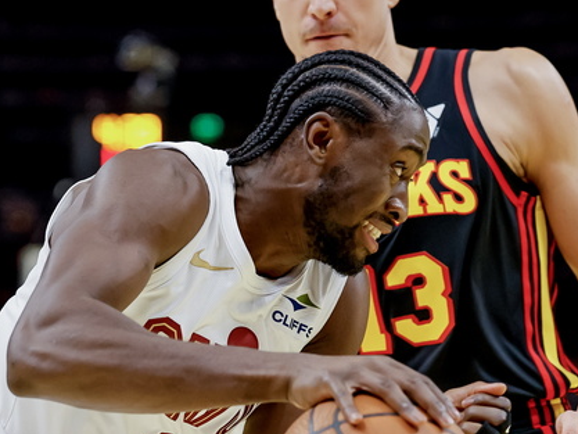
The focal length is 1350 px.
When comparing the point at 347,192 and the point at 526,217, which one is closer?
the point at 347,192

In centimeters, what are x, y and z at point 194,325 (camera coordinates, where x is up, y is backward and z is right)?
(-23, -281, -20)

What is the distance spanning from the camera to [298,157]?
285 centimetres

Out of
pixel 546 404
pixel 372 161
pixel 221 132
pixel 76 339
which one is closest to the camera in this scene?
pixel 76 339

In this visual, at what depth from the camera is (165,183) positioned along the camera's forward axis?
265 centimetres

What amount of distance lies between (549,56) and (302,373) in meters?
17.4

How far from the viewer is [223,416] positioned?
113 inches

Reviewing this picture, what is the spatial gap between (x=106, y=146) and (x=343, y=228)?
8.61 meters

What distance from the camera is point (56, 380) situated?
2355mm

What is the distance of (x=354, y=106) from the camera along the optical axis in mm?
2782

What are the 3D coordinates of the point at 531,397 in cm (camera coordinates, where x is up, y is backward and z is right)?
(-47, -351, 63)

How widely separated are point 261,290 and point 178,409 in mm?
564

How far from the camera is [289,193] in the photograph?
9.31ft

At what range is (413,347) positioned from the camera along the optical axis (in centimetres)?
359

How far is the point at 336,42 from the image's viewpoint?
378cm

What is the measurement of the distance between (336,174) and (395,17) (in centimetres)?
1750

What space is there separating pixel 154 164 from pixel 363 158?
43cm

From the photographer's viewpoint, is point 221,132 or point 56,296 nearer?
point 56,296

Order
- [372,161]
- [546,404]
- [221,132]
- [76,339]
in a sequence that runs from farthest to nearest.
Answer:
[221,132], [546,404], [372,161], [76,339]

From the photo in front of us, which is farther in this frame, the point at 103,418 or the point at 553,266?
the point at 553,266

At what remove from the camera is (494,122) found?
12.1 feet

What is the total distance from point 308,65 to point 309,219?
37cm

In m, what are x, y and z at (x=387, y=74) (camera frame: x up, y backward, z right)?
(0.30, -2.89, 0.21)
